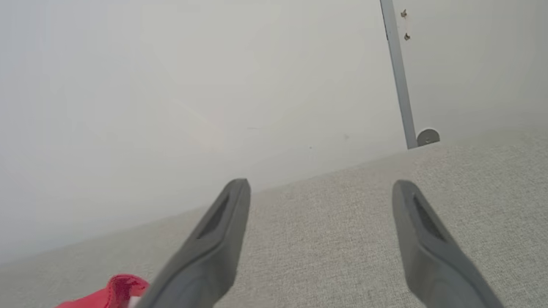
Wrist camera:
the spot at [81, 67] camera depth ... 22.9 inches
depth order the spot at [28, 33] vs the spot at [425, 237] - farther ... the spot at [28, 33]
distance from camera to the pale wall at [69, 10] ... 21.7 inches
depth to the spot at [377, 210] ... 12.3 inches
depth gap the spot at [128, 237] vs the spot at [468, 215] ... 6.5 inches
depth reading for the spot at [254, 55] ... 22.1 inches
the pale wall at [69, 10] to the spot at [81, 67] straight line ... 3.2 inches
